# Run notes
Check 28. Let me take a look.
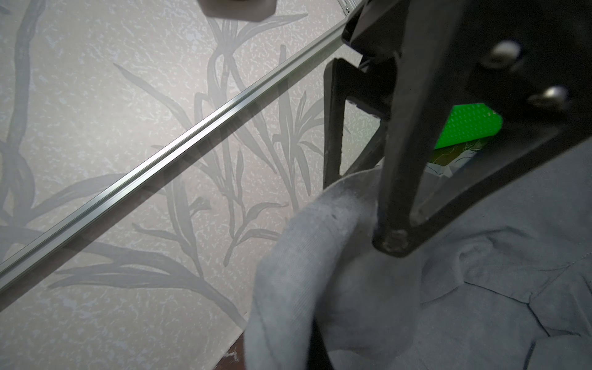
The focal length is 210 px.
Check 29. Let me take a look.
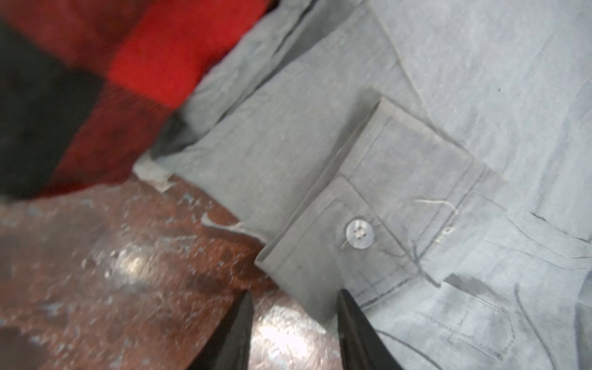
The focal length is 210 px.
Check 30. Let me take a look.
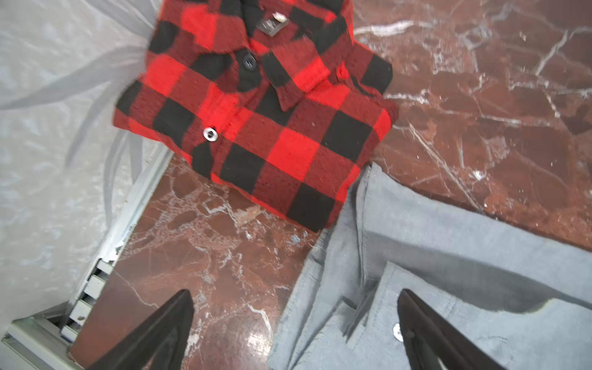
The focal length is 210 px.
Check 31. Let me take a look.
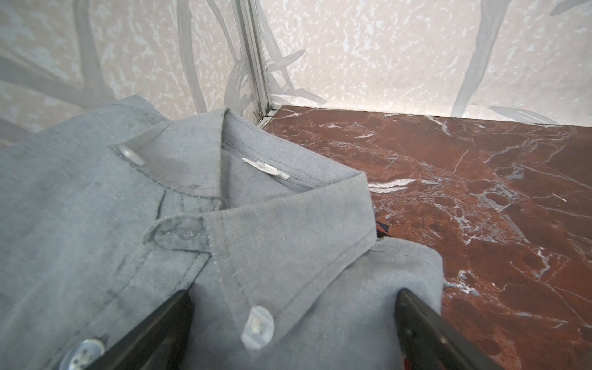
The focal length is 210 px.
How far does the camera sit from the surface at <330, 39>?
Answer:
Depth: 0.380 meters.
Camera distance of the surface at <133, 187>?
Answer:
The depth is 0.117 meters.
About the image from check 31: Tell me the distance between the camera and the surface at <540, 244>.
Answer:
The surface at <540, 244> sits about 0.188 meters away.
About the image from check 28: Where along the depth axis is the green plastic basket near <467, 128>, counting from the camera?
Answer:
Roughly 0.421 meters.
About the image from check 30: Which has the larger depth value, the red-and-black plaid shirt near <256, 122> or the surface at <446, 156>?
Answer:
That would be the surface at <446, 156>.
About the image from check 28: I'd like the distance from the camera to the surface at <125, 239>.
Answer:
It's roughly 0.430 meters from the lens.
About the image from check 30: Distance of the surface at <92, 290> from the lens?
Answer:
The surface at <92, 290> sits about 0.268 meters away.
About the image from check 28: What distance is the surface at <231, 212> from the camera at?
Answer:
It's about 0.517 meters away.
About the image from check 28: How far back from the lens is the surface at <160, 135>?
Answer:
0.465 meters, roughly.
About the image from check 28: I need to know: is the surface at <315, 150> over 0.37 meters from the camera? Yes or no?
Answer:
Yes.
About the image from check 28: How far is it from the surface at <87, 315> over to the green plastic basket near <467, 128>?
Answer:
Approximately 0.825 meters.
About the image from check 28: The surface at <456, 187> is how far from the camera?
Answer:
Its depth is about 0.075 meters.
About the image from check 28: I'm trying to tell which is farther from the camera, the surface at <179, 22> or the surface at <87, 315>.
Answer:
Probably the surface at <179, 22>.
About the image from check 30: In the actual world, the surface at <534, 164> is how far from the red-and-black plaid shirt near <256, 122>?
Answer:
Close to 0.311 meters.
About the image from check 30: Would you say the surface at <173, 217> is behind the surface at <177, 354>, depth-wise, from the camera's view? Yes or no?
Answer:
Yes.
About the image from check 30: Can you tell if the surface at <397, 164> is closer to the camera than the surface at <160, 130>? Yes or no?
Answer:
No.
